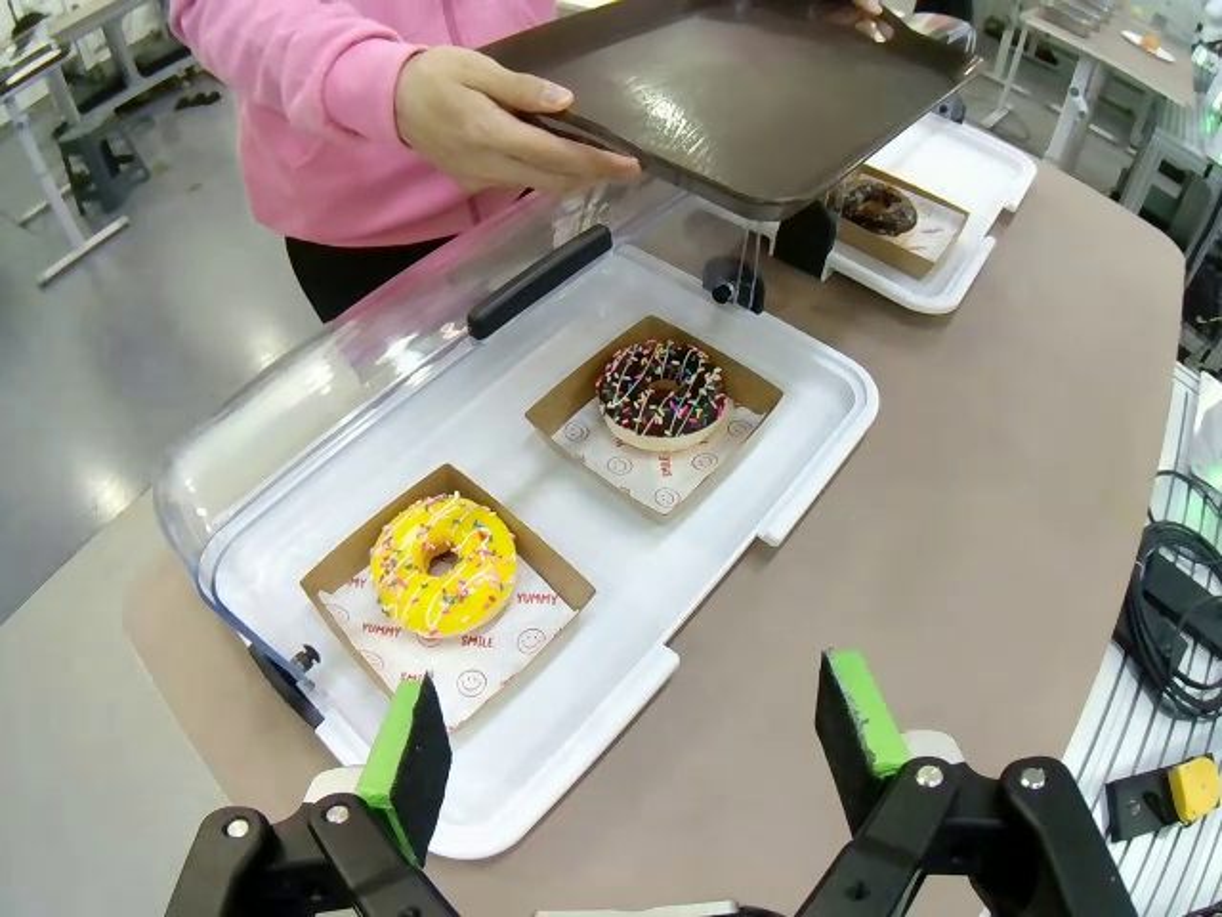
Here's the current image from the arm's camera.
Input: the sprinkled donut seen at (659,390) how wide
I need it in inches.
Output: 3.5 in
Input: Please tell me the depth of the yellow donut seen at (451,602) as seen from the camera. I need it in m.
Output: 0.401 m
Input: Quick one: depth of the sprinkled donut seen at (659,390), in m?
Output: 0.485 m
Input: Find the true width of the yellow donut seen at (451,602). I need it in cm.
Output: 9.3 cm
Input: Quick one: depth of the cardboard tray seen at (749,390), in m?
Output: 0.514 m
